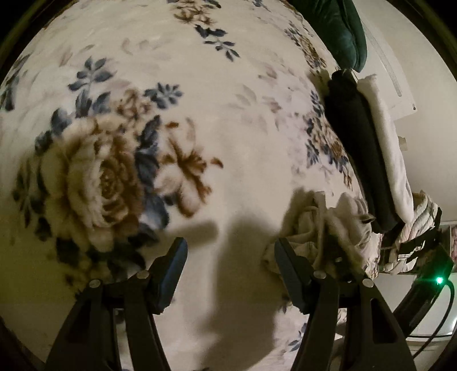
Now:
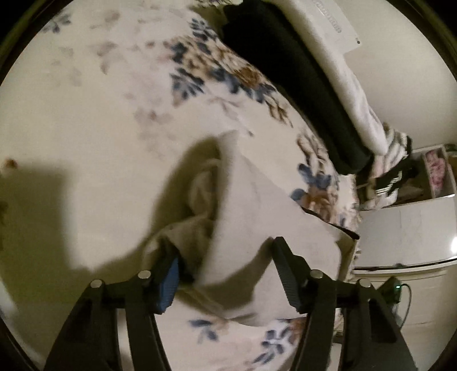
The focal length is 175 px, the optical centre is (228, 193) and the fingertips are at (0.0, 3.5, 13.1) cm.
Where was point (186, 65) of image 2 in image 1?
[312, 138]
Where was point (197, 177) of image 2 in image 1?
[304, 213]
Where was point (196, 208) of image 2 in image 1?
[301, 230]
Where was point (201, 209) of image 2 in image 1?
[304, 230]
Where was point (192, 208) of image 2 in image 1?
[298, 230]
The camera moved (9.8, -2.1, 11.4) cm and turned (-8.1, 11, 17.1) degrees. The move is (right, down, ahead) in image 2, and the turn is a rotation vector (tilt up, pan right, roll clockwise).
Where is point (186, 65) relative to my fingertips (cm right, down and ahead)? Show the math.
Same point in image 1: (312, 138)
Lens distortion: too large to triangulate
Depth by eye ≈ 14.6 cm
Right of the camera ≈ -4.5 cm
Down from the camera ≈ -13.7 cm
From the fingertips = (right, down, depth) − fingertips = (-4.5, -13.7, 14.6) − (0.0, 3.5, 13.1) = (-4.5, -17.2, 1.5) cm
Between the fingers? no
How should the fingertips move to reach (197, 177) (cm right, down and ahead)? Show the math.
Same point in image 1: (304, 213)
Lens distortion: too large to triangulate
Depth by eye ≈ 12.4 cm
Right of the camera = (x − centre x) × depth / focal length = (197 − 228) × 12.4 / 175 = -2.2 cm
Down from the camera = (y − centre y) × depth / focal length = (177 − 193) × 12.4 / 175 = -1.1 cm
From the fingertips = (right, down, depth) − fingertips = (-2.2, -1.1, 12.4) − (0.0, 3.5, 13.1) = (-2.2, -4.6, -0.7) cm
Between the fingers? no
